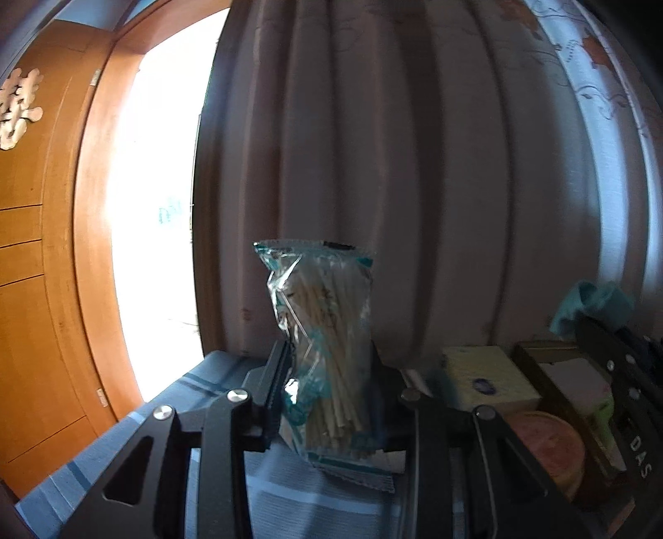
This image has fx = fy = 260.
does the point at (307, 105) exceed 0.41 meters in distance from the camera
No.
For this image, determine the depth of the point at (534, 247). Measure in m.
0.246 meters.
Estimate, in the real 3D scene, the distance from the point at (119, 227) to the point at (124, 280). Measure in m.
0.315 meters.
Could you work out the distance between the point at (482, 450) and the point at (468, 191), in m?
0.275 meters.
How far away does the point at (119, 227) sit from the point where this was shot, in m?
1.089 meters.
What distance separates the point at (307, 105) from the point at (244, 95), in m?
0.165 meters.
